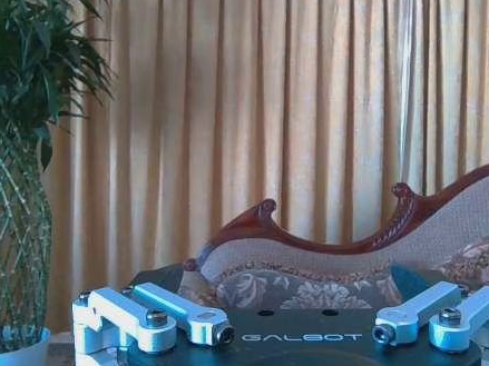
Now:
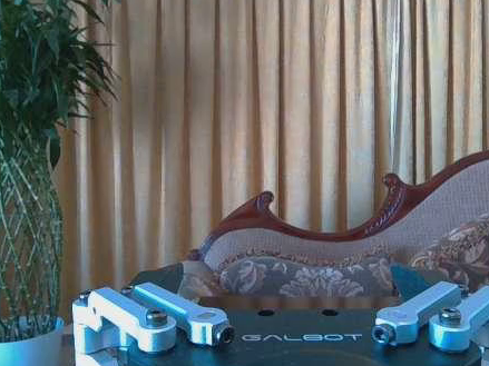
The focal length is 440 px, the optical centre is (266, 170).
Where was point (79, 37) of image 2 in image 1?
[74, 31]
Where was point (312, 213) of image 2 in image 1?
[316, 223]
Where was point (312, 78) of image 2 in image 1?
[319, 81]
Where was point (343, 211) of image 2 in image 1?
[349, 223]
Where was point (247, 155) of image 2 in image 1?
[250, 160]
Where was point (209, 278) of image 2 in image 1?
[206, 292]
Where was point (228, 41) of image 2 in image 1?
[232, 41]
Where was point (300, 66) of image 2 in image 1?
[306, 68]
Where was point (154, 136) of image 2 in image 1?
[152, 138]
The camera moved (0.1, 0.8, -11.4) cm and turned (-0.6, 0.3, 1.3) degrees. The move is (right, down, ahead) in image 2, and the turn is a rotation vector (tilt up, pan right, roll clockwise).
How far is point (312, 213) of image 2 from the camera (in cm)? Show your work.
In image 1: (316, 223)
Lens distortion: small
Without the rotation = (316, 223) rotated by (0.6, -0.3, -1.3) degrees = (315, 217)
Parallax in y = 217 - 213 = 4 px, too small to triangulate
Estimated depth ≈ 248.2 cm
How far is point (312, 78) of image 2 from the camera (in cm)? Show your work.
In image 1: (319, 81)
Lens distortion: small
Without the rotation = (319, 81) rotated by (0.6, -0.3, -1.3) degrees = (315, 75)
Parallax in x = 315 - 312 = 3 px, too small to triangulate
Estimated depth ≈ 246.0 cm
